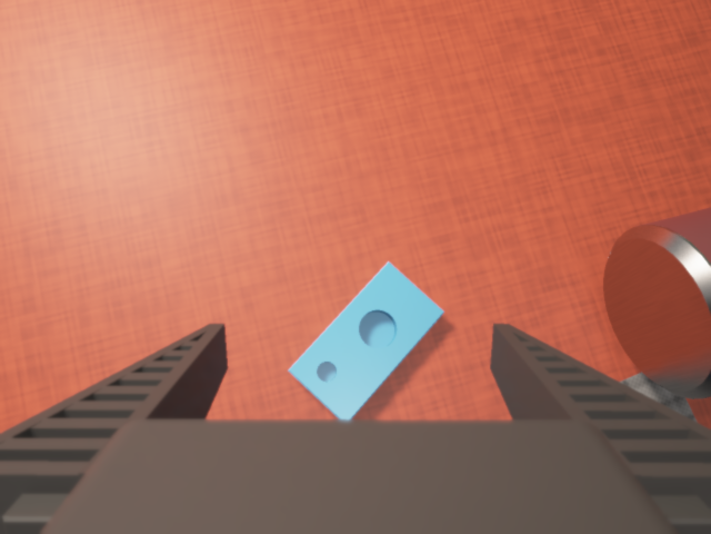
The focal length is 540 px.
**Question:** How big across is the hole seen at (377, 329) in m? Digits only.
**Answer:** 0.016

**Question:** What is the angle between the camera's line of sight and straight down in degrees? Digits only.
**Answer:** 12

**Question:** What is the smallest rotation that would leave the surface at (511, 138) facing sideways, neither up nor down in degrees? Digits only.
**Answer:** 90

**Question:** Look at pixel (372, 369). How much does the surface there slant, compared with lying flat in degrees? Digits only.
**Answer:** 0

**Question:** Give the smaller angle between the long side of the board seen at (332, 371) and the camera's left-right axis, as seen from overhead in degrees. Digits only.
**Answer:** 48

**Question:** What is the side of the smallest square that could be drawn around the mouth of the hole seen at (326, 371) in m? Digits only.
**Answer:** 0.008

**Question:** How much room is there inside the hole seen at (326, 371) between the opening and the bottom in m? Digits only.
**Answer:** 0.006

